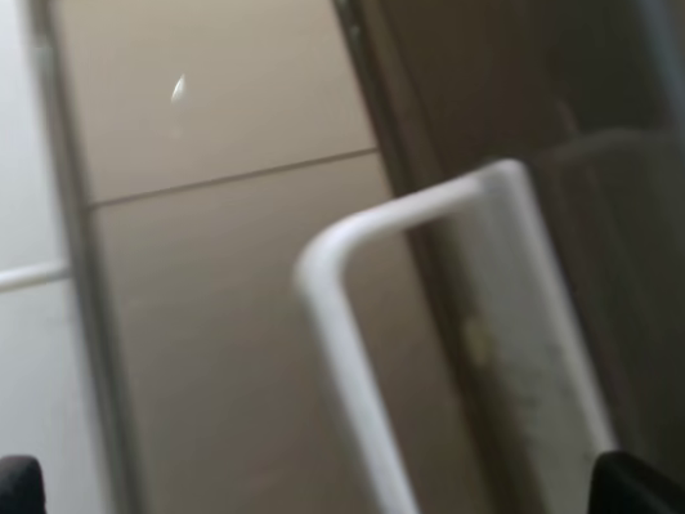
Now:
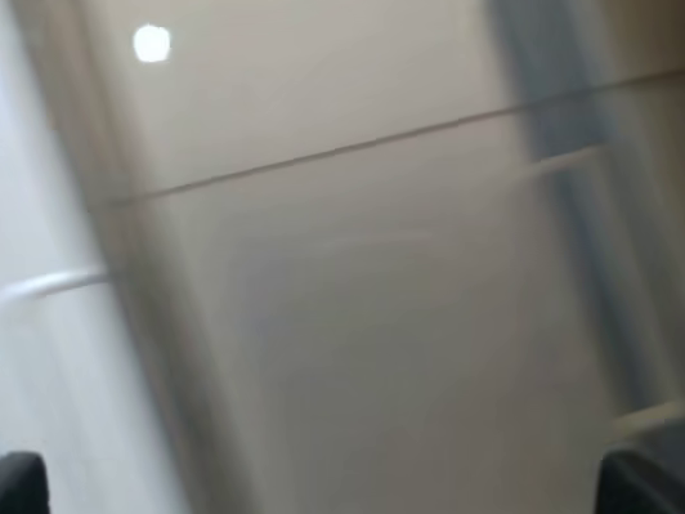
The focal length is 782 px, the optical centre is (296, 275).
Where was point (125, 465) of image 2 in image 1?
hidden
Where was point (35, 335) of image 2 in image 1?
out of view
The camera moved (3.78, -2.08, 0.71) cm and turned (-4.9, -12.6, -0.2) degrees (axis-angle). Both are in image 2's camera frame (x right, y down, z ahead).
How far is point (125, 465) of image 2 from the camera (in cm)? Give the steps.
Same point in image 1: hidden, so can't triangulate
Estimated depth: about 34.0 cm
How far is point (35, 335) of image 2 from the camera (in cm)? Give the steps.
Same point in image 1: out of view, so can't triangulate
Estimated depth: about 33.3 cm
